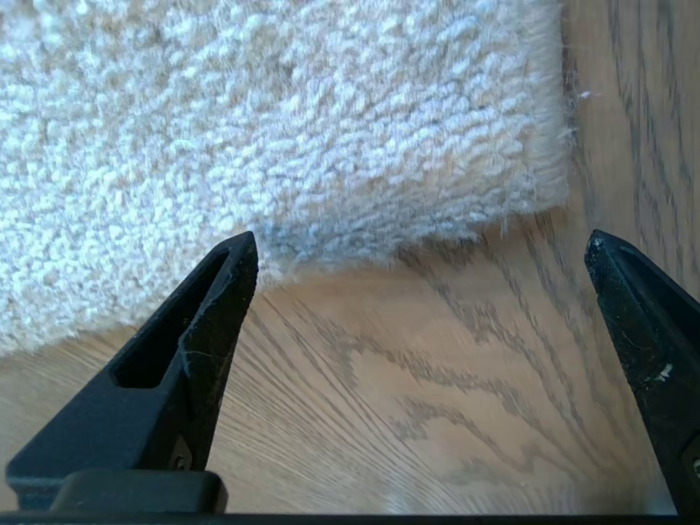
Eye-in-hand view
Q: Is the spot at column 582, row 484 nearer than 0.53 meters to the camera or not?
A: yep
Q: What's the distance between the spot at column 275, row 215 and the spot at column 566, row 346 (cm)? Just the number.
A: 14.4
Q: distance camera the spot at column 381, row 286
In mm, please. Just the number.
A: 171
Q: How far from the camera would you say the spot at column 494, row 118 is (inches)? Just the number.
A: 4.4
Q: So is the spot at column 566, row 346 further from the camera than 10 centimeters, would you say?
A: yep
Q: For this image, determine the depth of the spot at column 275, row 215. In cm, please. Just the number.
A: 13.6
